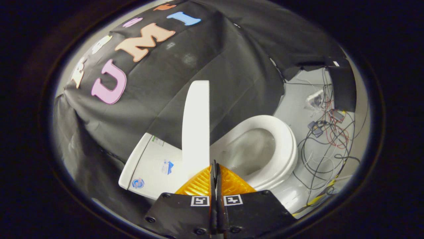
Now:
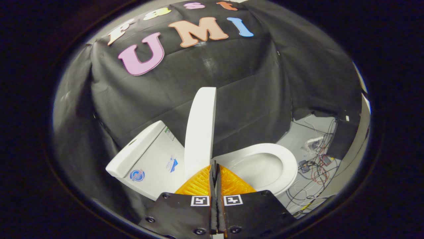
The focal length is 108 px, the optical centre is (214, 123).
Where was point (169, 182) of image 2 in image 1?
[168, 183]
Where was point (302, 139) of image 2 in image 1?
[302, 99]
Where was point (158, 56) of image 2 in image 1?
[121, 78]
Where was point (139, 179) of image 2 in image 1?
[140, 186]
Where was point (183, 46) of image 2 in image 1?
[137, 61]
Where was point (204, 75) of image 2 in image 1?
[169, 76]
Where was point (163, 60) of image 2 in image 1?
[128, 80]
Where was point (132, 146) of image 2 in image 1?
[127, 161]
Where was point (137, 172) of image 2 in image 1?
[137, 181]
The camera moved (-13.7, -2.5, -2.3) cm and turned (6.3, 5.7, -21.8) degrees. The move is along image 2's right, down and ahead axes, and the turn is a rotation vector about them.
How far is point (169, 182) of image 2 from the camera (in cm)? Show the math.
In image 1: (168, 183)
Lens distortion: too large to triangulate
Estimated depth ≈ 30.3 cm
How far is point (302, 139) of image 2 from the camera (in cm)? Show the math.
In image 1: (302, 99)
Lens distortion: too large to triangulate
Estimated depth ≈ 70.4 cm
